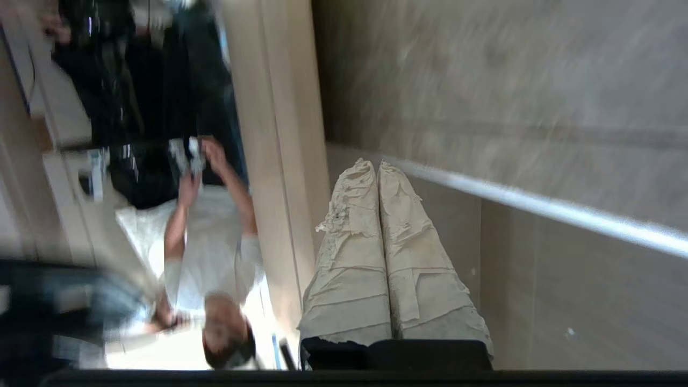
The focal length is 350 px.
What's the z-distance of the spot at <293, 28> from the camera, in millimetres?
About 540 millimetres from the camera.

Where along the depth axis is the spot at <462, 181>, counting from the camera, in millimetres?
Looks like 358 millimetres.

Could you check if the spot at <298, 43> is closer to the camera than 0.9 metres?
yes

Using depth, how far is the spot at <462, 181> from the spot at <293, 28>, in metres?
approx 0.37 metres

